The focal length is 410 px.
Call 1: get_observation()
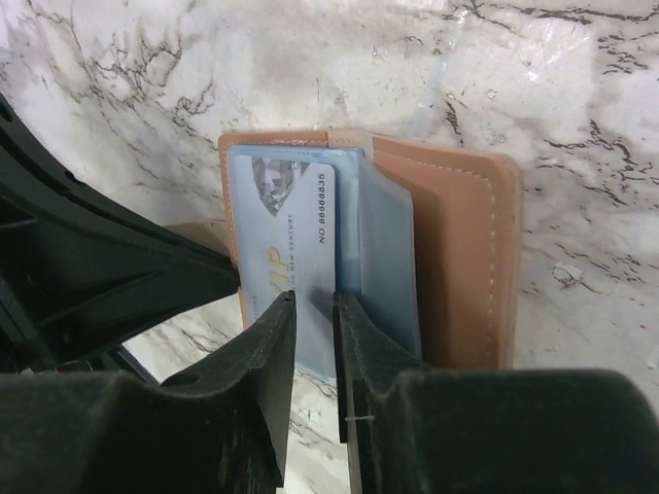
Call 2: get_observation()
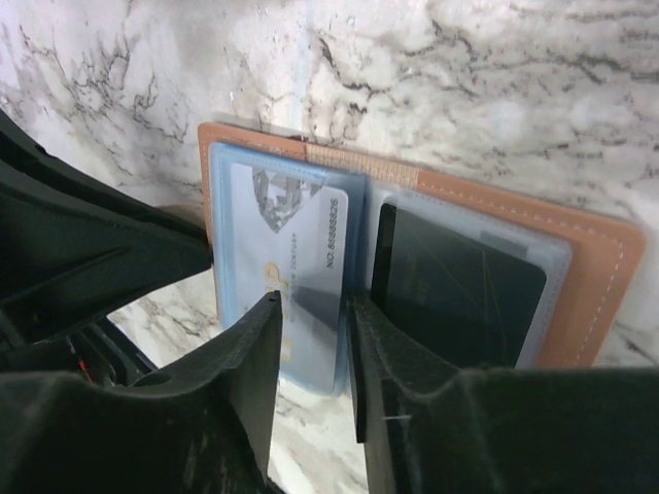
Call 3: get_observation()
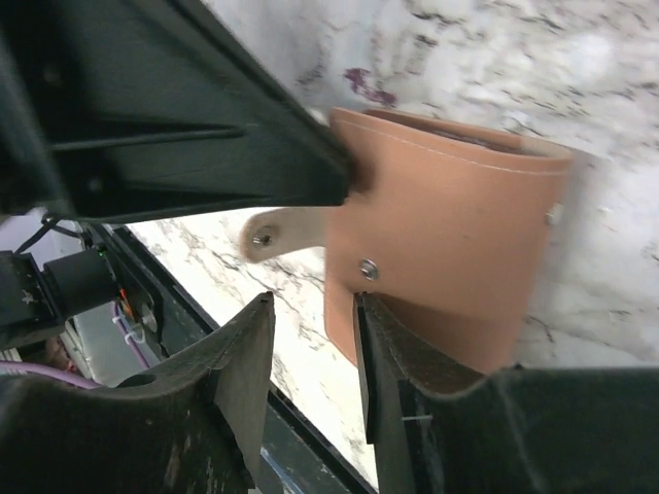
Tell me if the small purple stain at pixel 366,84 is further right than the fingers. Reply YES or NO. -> YES
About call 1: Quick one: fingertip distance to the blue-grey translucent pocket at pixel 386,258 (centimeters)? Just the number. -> 3.4
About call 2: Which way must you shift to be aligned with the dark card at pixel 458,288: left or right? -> right
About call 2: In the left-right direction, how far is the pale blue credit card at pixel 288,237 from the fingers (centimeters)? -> 1.0 left
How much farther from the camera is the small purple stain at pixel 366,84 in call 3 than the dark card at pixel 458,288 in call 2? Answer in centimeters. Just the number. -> 3.1
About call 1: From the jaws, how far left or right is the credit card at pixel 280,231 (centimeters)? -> 1.4 left
